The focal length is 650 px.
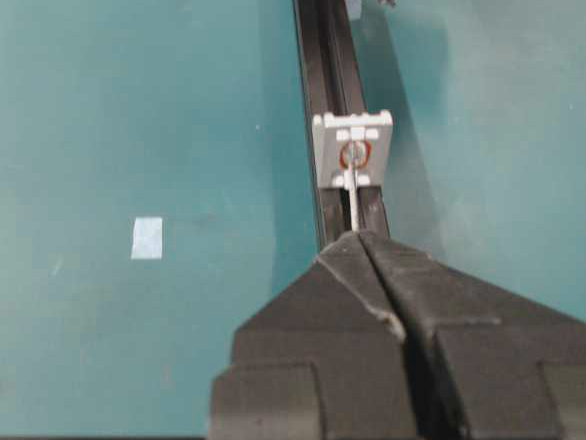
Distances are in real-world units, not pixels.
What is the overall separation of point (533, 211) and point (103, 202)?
16.2cm

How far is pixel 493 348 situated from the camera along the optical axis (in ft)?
0.27

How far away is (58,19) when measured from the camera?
0.31m

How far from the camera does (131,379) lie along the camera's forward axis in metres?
0.20

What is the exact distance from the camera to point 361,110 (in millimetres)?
224

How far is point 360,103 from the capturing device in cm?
22.6

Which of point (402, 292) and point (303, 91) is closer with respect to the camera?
point (402, 292)

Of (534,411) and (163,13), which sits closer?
(534,411)

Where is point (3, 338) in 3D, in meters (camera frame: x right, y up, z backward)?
(-0.095, -0.039, -0.210)

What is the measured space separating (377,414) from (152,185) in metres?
0.19

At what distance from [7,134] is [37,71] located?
0.04 meters

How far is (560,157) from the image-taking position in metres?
0.26

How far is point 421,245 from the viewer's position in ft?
0.77

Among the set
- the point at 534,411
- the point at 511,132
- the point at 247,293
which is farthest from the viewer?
the point at 511,132

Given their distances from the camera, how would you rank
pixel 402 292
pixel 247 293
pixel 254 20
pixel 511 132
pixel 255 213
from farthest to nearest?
pixel 254 20 > pixel 511 132 > pixel 255 213 > pixel 247 293 > pixel 402 292

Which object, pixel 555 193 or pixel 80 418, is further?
pixel 555 193

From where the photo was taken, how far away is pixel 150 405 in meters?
0.20

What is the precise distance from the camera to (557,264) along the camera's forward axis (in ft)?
0.76

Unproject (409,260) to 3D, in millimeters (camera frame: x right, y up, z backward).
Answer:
(22, -8, -122)

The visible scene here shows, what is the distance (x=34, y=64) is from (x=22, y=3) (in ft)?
0.16

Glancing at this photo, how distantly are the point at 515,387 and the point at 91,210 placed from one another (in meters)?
0.20

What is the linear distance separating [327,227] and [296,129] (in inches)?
3.37

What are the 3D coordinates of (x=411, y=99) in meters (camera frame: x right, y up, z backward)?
(0.051, 0.052, -0.283)
